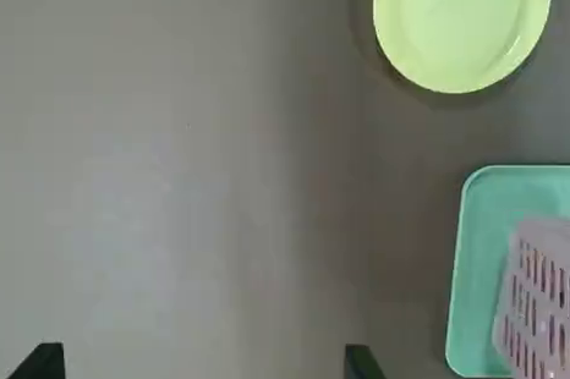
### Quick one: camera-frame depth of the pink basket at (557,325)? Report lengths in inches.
16.0 inches

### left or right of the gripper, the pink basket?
right

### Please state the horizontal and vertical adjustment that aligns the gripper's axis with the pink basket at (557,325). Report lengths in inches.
11.2 inches right, 3.6 inches down

